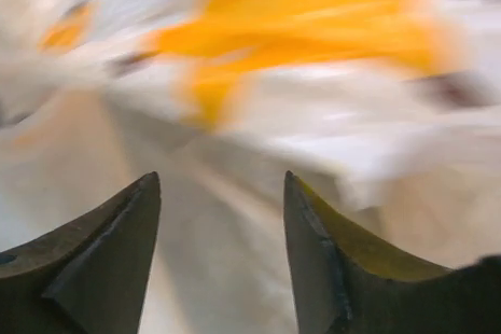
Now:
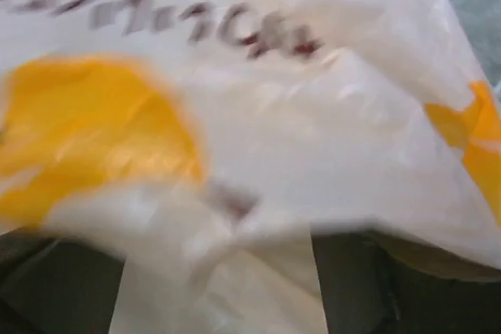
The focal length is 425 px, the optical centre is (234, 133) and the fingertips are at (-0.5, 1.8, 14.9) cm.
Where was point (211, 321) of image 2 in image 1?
[261, 289]
